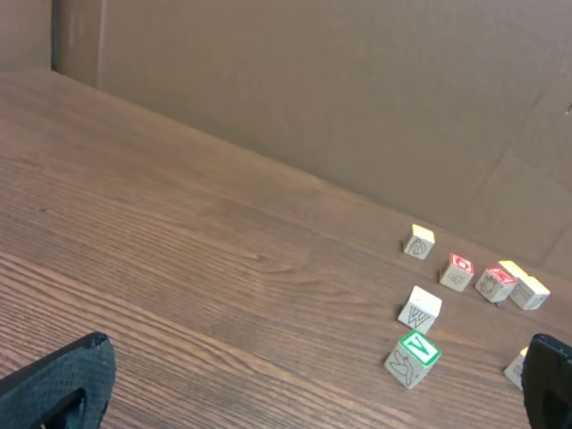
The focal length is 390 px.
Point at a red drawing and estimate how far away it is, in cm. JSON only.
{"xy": [459, 262], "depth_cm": 47.7}
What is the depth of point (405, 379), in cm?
32.0
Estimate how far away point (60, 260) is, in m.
0.311
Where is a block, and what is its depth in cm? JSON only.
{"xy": [411, 361], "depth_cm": 31.3}
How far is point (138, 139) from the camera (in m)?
0.532
